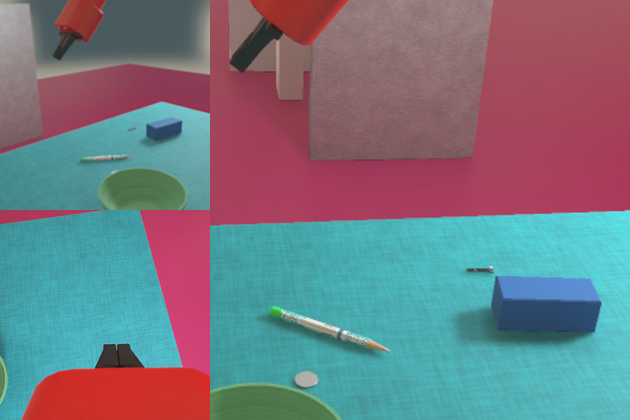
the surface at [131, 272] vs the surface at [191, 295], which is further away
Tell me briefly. The surface at [191, 295] is more distant.
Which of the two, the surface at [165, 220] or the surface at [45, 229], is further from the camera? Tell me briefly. The surface at [165, 220] is farther.
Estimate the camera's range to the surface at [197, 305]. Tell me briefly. Roughly 120.6 centimeters.
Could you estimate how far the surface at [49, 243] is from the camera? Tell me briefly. Depth: 42.9 centimeters.
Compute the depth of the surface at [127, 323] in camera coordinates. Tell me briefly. Somewhere near 38.8 centimeters.
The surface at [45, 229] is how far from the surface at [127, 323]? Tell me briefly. approx 28.1 centimeters
